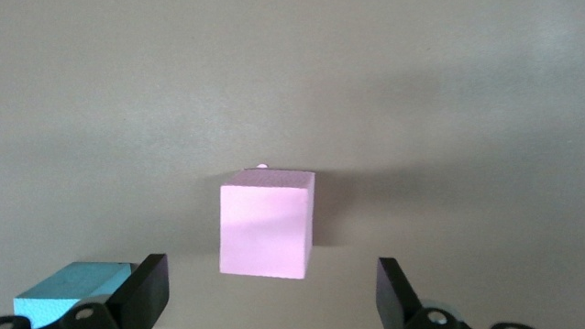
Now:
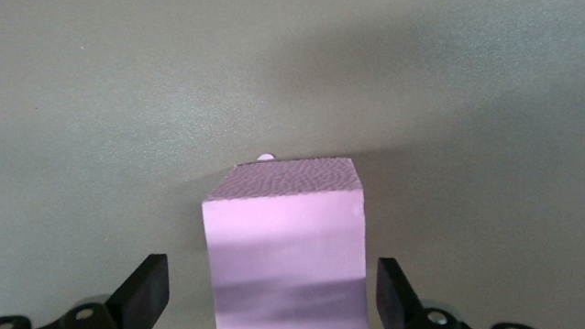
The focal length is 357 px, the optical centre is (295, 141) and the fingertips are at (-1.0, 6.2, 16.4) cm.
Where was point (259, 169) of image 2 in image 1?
[256, 172]
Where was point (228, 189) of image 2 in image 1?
[236, 181]
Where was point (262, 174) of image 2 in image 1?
[258, 175]
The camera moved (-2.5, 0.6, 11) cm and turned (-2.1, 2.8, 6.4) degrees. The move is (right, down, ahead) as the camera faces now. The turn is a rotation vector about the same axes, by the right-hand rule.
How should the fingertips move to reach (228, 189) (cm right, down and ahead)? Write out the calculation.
In image 1: (236, 181)
Lens distortion: small, but the shift is too small to rely on once the turn is undone
Estimated depth: about 14.7 cm
Right of the camera = (x - centre x) * depth / focal length = (228 - 295) * 14.7 / 357 = -2.8 cm
Down from the camera = (y - centre y) * depth / focal length = (189 - 141) * 14.7 / 357 = 2.0 cm
From the fingertips = (right, down, depth) - fingertips = (-2.8, 2.0, 14.7) - (-1.0, 6.2, 16.4) = (-1.8, -4.2, -1.7) cm
Between the fingers? no
